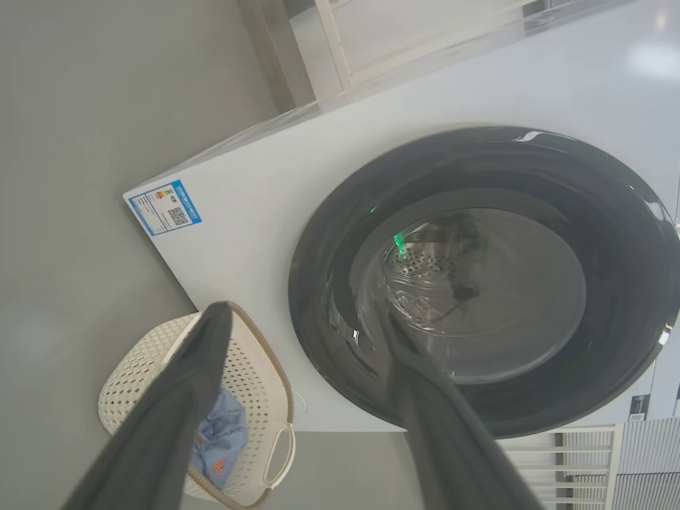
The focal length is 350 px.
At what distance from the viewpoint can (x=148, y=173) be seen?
0.561m

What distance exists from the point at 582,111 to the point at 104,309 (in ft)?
1.982

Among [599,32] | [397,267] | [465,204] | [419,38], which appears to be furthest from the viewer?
[419,38]

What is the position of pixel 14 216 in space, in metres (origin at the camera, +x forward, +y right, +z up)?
(0.360, -0.372, 0.044)

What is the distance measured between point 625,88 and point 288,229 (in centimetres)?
38.3

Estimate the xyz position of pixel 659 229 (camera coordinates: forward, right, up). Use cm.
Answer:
(37.3, 32.5, 2.6)

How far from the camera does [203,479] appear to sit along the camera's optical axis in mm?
389

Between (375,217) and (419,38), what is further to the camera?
(419,38)

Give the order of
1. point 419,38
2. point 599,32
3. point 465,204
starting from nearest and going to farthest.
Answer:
point 599,32 < point 465,204 < point 419,38

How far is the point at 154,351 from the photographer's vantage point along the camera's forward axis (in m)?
0.425

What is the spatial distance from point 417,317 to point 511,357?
5.78 inches

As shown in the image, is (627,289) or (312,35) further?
(312,35)

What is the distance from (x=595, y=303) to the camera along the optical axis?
46.2 cm

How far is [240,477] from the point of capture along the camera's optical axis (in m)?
0.529

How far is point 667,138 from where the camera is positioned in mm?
356

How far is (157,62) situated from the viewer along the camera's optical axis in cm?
63.7

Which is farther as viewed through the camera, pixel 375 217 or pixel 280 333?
pixel 280 333

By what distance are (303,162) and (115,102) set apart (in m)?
0.362

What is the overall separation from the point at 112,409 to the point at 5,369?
0.121m

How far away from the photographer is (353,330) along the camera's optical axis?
522 millimetres

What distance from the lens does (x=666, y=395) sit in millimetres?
531

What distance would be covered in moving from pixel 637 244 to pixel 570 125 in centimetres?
14.9

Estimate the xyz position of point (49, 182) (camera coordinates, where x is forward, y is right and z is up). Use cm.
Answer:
(40.5, -36.8, 9.2)
